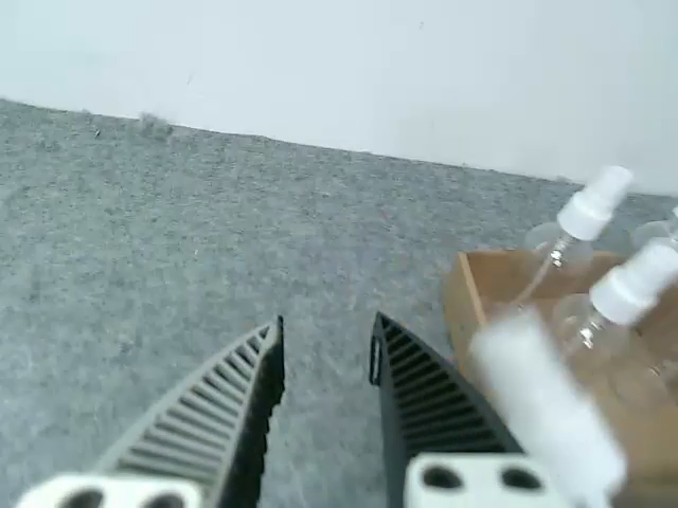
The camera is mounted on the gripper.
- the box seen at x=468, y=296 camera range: 30.9 cm
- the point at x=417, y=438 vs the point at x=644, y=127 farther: The point at x=644, y=127
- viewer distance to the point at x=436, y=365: 10.3 cm
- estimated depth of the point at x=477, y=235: 40.5 cm
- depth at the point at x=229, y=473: 7.7 cm
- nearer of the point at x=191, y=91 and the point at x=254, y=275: The point at x=254, y=275
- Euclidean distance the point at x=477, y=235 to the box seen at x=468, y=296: 11.1 cm
